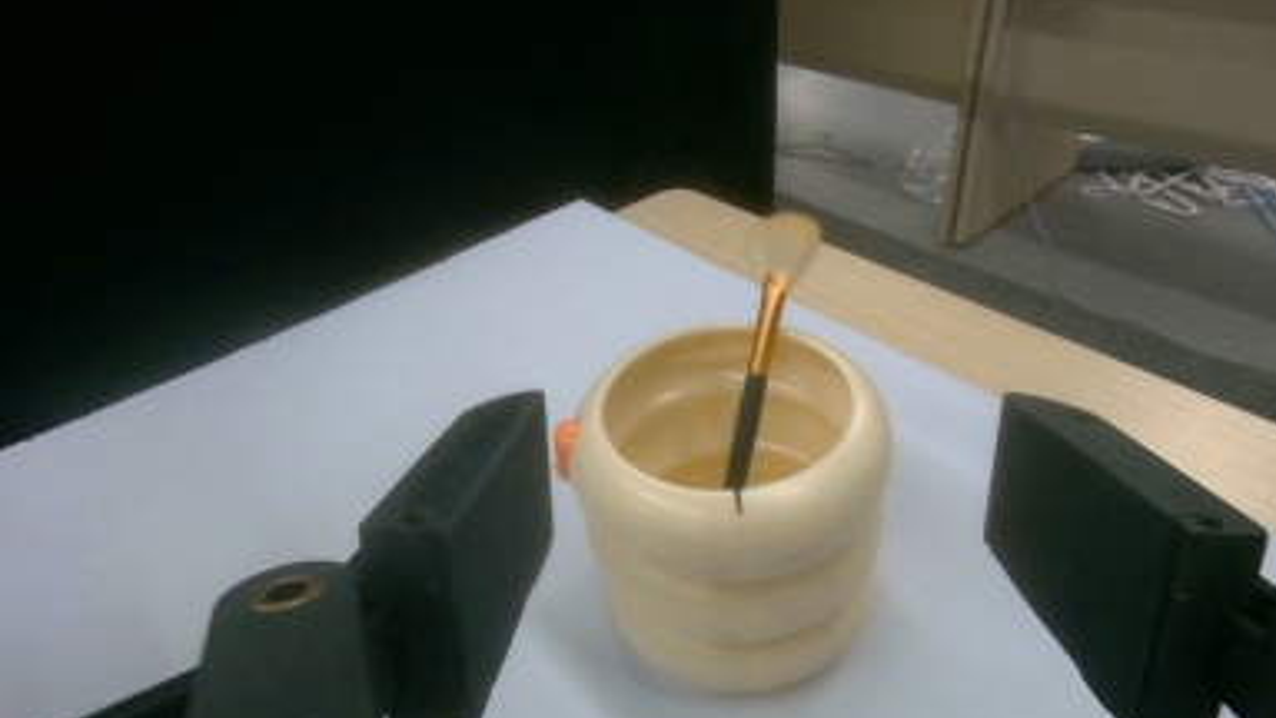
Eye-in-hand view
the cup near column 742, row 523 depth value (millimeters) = 196
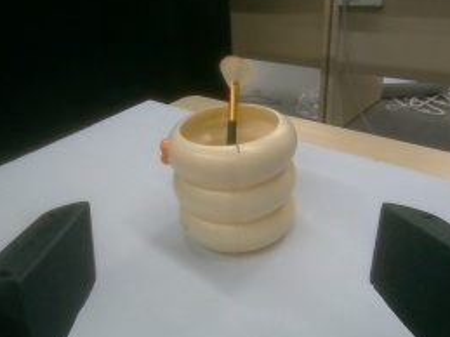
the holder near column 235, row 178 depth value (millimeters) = 272
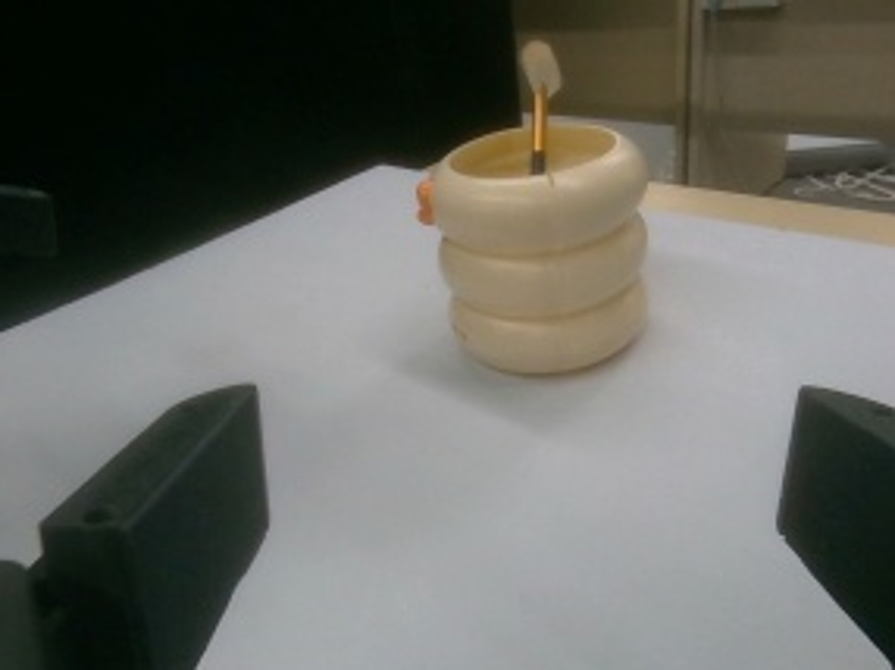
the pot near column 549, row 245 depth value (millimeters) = 296
